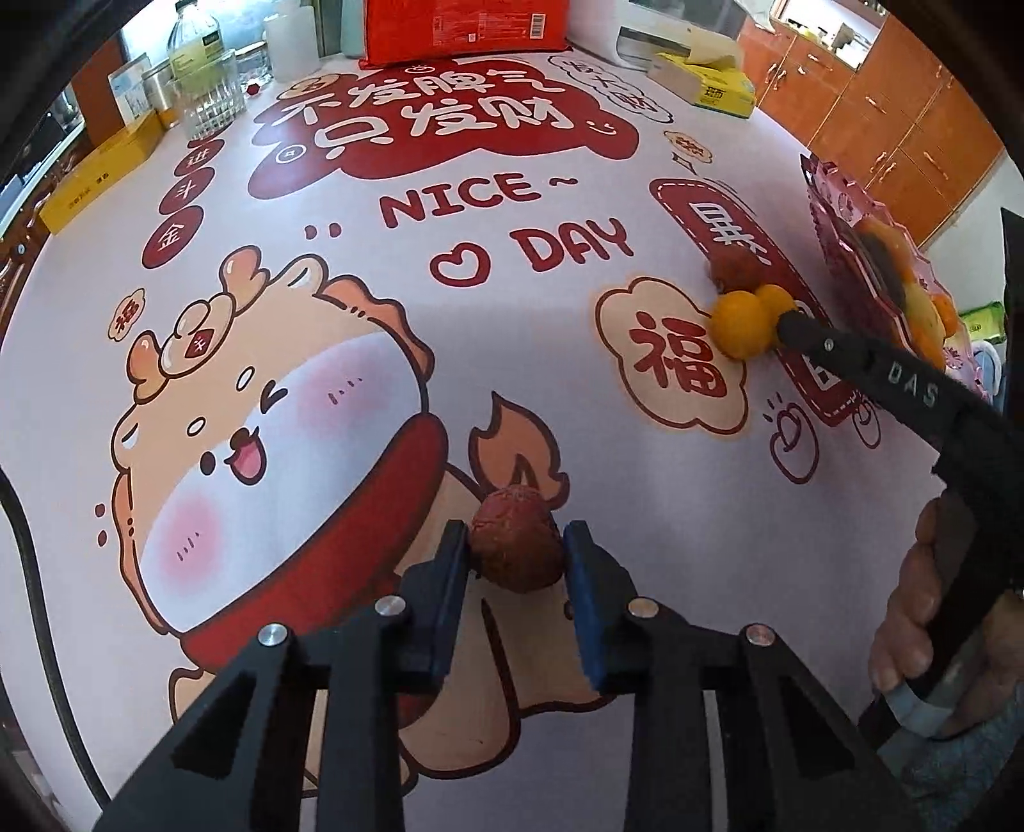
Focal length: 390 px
From what you can see, is the bumpy red-brown fruit at <513, 532> too wide to fit between fingers opened to 5 centimeters? Reply YES or NO. NO
I need the image direction: is the bumpy red-brown fruit at <513, 532> up or down from the small orange at <741, 328> in this shot? Down
In this wrist-camera image, is the small orange at <741, 328> farther from the camera than the bumpy red-brown fruit at <513, 532> or closer to it? Farther
The bumpy red-brown fruit at <513, 532> is the target. Which way does the small orange at <741, 328> have to move in the image to reach it, right or left? Left
